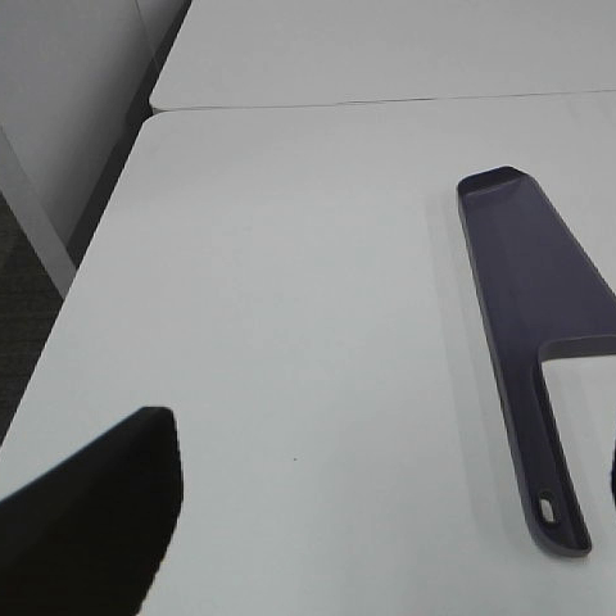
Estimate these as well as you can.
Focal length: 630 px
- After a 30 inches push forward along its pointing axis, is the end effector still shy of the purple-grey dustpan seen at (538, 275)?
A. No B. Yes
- A
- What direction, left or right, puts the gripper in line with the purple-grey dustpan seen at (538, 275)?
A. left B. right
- B
